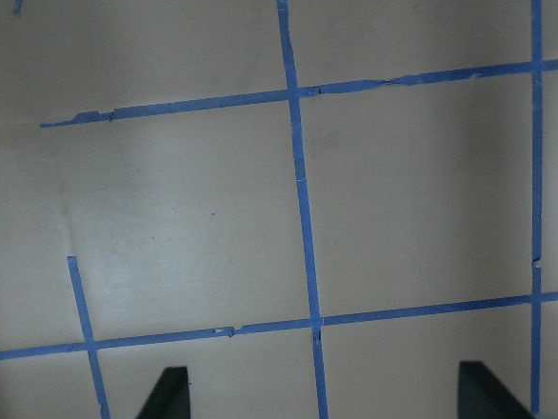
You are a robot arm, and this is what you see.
From the camera, how far is point 189,238?
~46.3 centimetres.
Roughly how far is point 157,232 from point 249,276 in the actual scene?
~10.6 centimetres.
Give me the range from the camera to point 156,80.
~43.2 centimetres.
Point 189,238 from point 125,184, distance?
~8.5 centimetres.
